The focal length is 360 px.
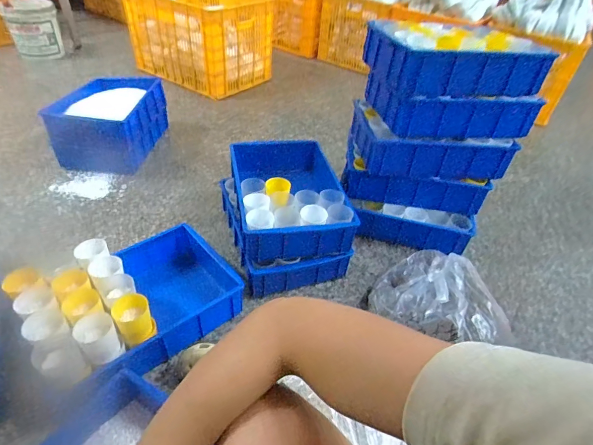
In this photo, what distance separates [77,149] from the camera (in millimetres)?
1232

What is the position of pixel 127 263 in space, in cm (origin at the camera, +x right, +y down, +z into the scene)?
(-42.5, 10.4, 90.9)

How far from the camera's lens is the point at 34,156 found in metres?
1.319

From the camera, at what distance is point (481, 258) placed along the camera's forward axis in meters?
1.059

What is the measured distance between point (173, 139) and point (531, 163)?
4.933ft

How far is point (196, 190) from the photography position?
1.225m

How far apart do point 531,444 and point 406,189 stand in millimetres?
906

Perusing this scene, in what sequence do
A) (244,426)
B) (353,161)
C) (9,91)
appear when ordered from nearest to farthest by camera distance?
(244,426)
(353,161)
(9,91)

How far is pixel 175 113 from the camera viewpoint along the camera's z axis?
1.657 meters

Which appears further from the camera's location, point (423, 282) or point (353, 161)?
point (353, 161)

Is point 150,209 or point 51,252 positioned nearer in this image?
point 51,252

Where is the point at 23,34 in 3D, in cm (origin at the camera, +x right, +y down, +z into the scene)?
(-155.4, -107.1, 205.6)

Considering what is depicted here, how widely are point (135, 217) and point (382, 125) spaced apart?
0.779m

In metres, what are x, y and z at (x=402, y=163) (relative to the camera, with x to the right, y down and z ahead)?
(0.288, -0.161, 0.984)

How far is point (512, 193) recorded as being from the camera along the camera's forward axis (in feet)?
4.509

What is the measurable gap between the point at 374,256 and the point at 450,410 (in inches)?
34.30

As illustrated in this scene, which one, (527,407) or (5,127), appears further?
(5,127)

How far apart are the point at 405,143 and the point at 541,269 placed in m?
0.567

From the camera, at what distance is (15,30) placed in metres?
2.048

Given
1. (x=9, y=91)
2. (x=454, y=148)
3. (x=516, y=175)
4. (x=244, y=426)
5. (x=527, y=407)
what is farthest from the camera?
(x=9, y=91)

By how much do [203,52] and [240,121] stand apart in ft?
1.509

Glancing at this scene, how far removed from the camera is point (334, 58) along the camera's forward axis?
2.556m

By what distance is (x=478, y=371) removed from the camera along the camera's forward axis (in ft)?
0.671
